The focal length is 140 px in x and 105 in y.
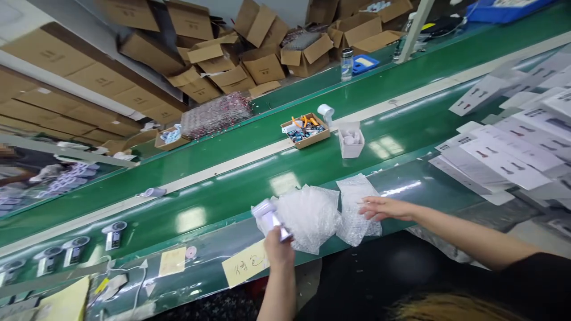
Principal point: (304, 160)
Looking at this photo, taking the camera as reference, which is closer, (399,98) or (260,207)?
(260,207)

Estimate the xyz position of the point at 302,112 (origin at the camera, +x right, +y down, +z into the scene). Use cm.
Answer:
(-1.2, -46.3, 102.6)

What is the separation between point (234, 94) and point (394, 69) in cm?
114.3

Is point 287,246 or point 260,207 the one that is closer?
point 287,246

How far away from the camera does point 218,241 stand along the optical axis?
1.948 ft

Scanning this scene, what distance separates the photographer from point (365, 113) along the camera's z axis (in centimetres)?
75.1

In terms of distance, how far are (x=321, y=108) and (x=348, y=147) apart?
0.279 meters

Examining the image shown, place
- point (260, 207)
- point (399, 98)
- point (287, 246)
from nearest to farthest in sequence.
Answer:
point (287, 246) → point (260, 207) → point (399, 98)

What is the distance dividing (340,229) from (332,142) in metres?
0.505

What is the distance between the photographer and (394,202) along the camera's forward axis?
1.174ft

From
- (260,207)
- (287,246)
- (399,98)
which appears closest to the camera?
(287,246)

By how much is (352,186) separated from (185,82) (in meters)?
3.103

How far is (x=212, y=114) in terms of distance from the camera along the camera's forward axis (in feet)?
3.025

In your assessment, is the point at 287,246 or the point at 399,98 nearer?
the point at 287,246

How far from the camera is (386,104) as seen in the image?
29.28 inches

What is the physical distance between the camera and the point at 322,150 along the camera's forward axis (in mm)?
747

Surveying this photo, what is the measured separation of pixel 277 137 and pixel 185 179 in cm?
63.8

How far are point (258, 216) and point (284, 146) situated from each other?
46.6 cm

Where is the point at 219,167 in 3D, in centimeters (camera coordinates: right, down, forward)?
(-46.9, 5.6, 77.2)

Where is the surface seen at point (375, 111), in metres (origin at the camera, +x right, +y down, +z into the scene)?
(0.377, -0.344, 0.742)

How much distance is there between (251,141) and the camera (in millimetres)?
933

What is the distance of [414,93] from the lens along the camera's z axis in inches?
28.89

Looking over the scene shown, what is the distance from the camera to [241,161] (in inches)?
29.72
